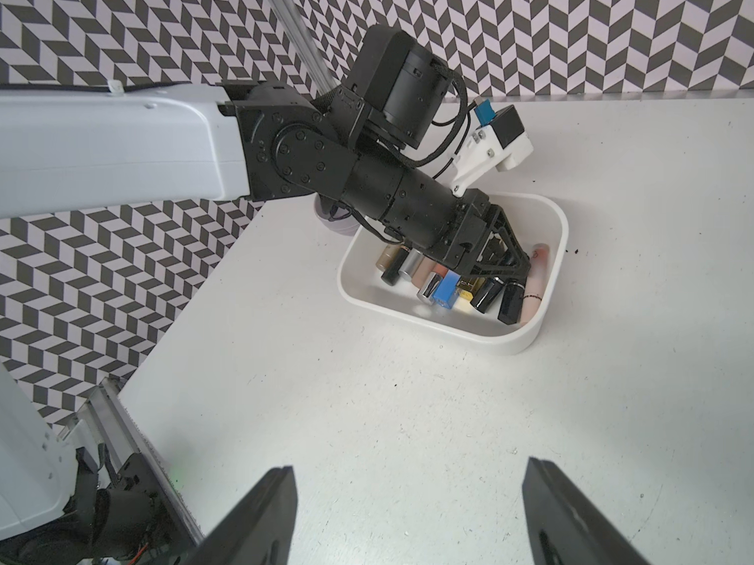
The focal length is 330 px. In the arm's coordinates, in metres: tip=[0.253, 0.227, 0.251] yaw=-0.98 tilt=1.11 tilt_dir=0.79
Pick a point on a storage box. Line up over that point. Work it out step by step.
Storage box: at (537, 218)
Where the gripper would land: (499, 516)
Offset right in the image ≈ 0.089 m
Offset up in the image ≈ 0.241 m
Image right, in the arm's axes = (cos(yaw), sin(yaw)) = (cos(-0.98), sin(-0.98)) = (0.557, -0.830)
Image up, in the arm's axes = (-sin(yaw), cos(yaw)) = (0.830, 0.557)
Move = offset right × image right + offset up × image up = 0.089 × (0.557, -0.830) + 0.241 × (0.830, 0.557) = (0.250, 0.060) m
Target = tip + move = (0.253, 0.227) + (0.250, 0.060) = (0.503, 0.287) m
Distance to move = √(0.250² + 0.060²) = 0.257 m
Lined up already (within 0.02 m)? 0.257 ≥ 0.02, so no
